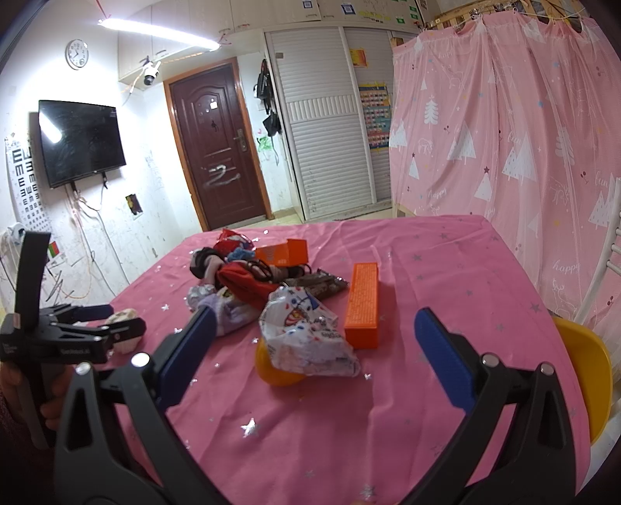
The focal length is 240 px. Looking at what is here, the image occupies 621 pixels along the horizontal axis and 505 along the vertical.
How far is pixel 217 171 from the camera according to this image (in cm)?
252.3

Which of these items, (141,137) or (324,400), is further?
(141,137)

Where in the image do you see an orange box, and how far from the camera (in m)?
[363,305], 0.176 m

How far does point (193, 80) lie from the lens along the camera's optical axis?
198.6 cm

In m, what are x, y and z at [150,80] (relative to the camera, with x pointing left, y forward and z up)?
(1.447, 1.346, 1.454)

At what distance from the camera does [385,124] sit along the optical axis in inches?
84.00

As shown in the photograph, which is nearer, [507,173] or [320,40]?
[507,173]

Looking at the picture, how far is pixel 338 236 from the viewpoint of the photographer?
0.345m

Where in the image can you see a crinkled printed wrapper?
(311, 336)

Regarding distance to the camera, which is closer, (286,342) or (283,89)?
(286,342)

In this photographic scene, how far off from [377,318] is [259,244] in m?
0.257

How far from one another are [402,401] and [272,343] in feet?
0.291

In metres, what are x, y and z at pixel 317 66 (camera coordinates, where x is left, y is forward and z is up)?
(-0.023, 1.739, 1.632)

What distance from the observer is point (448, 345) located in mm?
75

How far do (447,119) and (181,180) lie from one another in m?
2.674

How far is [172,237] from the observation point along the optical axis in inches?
93.70

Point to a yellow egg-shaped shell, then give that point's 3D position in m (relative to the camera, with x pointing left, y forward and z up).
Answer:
(272, 369), at (0.026, 0.132, -0.077)

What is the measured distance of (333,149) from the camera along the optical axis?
2.101m

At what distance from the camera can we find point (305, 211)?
229.4 centimetres

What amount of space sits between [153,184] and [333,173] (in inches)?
74.68
